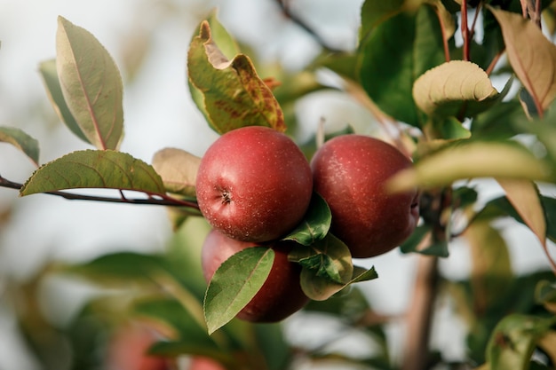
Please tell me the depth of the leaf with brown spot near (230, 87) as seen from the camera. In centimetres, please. Its depth is about 61.7 cm.
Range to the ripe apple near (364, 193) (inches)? I'd estimate 23.7 in.
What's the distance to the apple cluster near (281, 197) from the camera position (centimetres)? 57.9 cm or so.
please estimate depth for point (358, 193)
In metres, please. The camera is 0.602 m from point (358, 193).
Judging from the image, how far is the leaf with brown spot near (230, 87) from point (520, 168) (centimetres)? Somewhere around 24.3 cm.
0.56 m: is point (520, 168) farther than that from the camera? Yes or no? no
